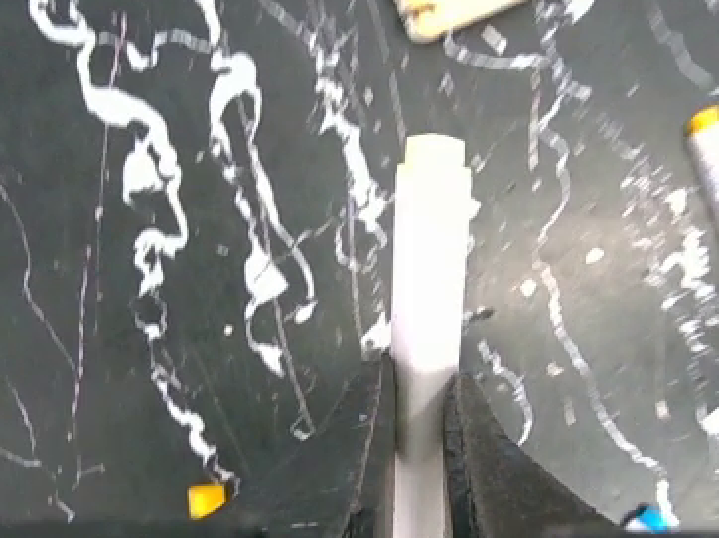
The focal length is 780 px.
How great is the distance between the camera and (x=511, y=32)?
11.40 inches

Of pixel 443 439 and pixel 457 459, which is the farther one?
pixel 443 439

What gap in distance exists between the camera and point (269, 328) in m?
0.290

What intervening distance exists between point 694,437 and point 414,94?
6.37 inches

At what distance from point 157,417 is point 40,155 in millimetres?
109

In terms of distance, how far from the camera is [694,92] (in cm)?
28.0

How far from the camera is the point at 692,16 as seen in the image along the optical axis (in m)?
0.282

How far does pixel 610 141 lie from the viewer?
0.282m

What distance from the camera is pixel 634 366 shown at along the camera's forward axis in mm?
273

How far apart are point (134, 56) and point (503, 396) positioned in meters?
0.188

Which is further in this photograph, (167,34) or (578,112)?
(167,34)

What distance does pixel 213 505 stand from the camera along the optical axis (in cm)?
28.1

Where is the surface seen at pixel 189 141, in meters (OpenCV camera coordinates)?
(-0.063, -0.047, 0.300)

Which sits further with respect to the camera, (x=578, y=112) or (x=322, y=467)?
(x=578, y=112)

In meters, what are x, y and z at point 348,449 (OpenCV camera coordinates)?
(-0.001, 0.023, 0.099)

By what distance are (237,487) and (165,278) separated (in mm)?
81

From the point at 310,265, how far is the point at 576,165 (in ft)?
0.343

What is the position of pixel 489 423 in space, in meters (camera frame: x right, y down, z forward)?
(0.019, 0.022, 0.110)

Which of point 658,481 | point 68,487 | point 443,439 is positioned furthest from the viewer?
point 68,487

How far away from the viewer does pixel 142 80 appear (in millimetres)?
304

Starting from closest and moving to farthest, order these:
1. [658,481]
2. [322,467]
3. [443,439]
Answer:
[322,467], [443,439], [658,481]

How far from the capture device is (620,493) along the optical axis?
0.270m
